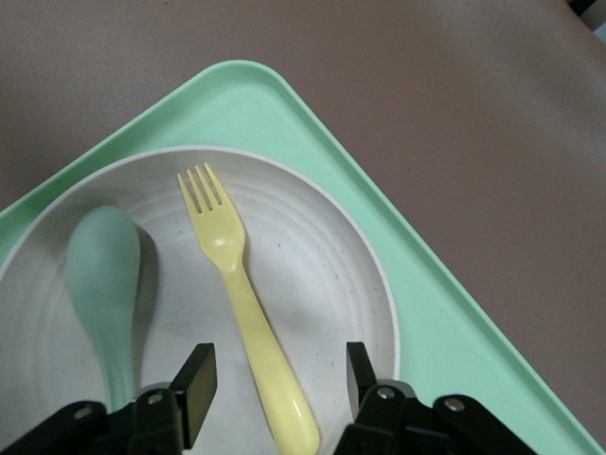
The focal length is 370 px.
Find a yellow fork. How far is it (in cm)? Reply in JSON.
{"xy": [215, 218], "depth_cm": 19.8}
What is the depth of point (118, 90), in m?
0.224
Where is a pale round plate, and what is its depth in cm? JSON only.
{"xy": [316, 274], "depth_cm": 20.4}
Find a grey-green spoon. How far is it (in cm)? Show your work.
Position in the image: (104, 248)
Edges: (103, 207), (103, 374)
Size in the image = 374 − 207 = 167 px
Real size ≈ 8.5 cm
Distance = focal length × real size / size in the image = 370 × 8.5 / 167 = 18.8 cm
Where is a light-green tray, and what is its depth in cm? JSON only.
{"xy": [239, 104], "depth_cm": 22.3}
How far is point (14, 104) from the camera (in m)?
0.220
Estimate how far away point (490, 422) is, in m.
0.099
